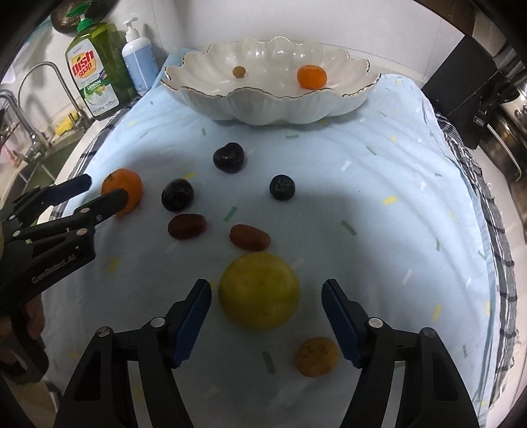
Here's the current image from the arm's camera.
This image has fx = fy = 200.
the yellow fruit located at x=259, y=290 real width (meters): 0.044
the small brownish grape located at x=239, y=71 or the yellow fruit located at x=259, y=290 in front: yellow fruit
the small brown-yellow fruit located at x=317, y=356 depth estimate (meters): 0.098
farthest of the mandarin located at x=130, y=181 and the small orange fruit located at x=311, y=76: small orange fruit
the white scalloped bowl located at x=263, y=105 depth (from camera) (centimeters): 15.2
